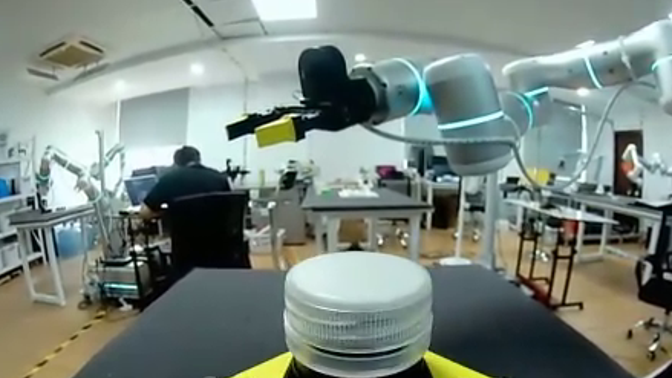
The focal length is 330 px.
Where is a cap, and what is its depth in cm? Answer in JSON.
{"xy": [358, 308], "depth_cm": 8.0}
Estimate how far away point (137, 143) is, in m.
3.948
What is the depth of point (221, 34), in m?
2.653
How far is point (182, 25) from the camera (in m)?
2.293
